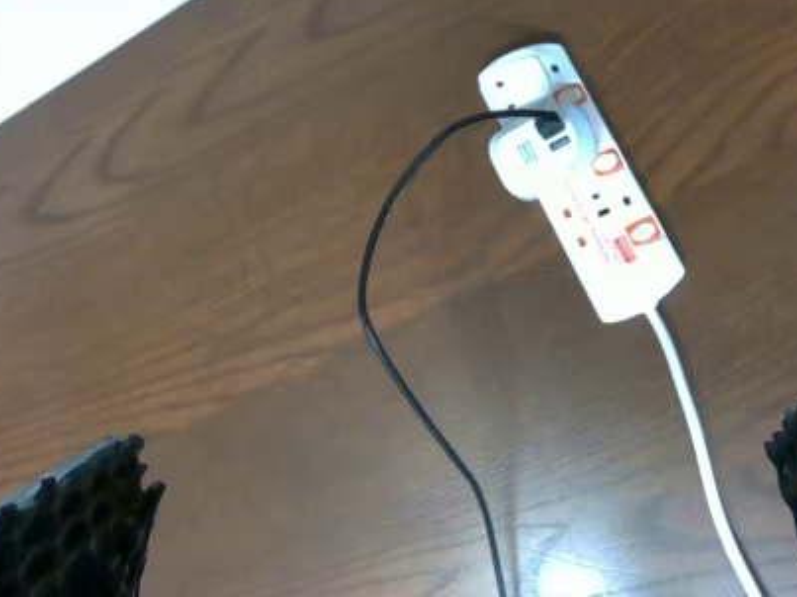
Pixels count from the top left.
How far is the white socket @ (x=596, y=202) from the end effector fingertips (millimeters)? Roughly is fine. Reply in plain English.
My estimate: 369 mm.
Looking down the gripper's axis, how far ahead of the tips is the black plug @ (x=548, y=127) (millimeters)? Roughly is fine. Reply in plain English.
343 mm forward.
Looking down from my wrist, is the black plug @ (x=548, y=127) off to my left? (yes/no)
No
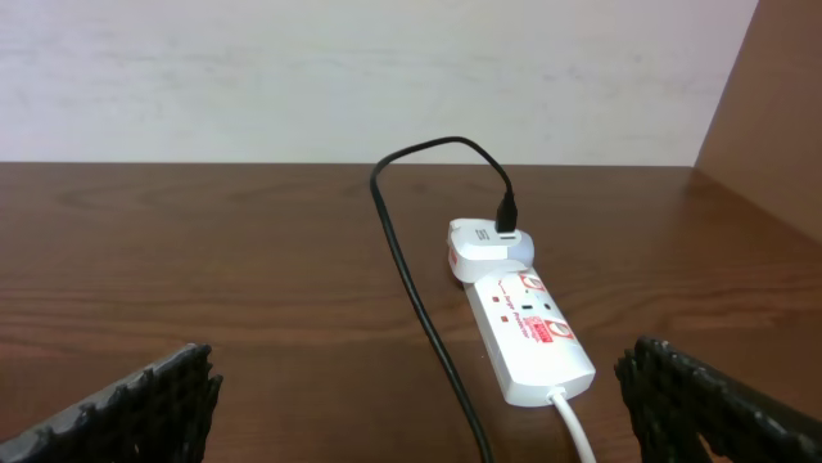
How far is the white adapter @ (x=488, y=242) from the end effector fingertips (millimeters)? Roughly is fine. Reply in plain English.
My estimate: 266 mm.
